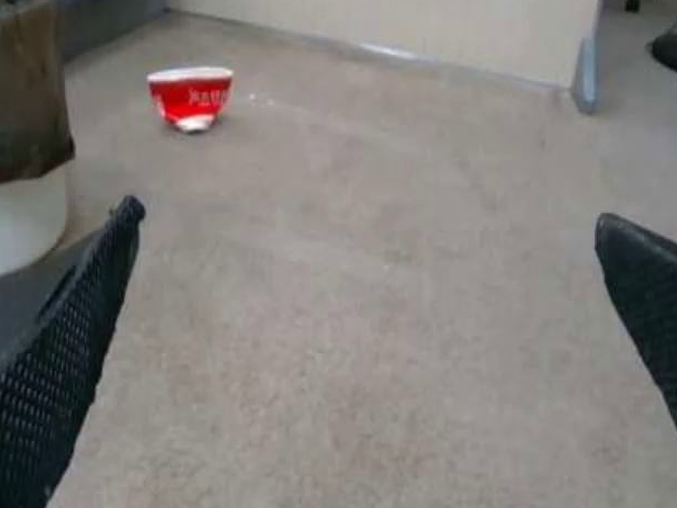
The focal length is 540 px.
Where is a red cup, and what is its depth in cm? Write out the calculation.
Pixel: (191, 94)
Edges: (153, 99), (226, 99)
Apparent span = 226 - 153 = 73 px
Physical span ≈ 13.6 cm
Distance from the camera = focal length · physical span / apparent span = 540 · 13.6 / 73 = 100.6 cm
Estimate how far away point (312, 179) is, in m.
0.924
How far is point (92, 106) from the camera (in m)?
1.077
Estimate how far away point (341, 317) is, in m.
0.670
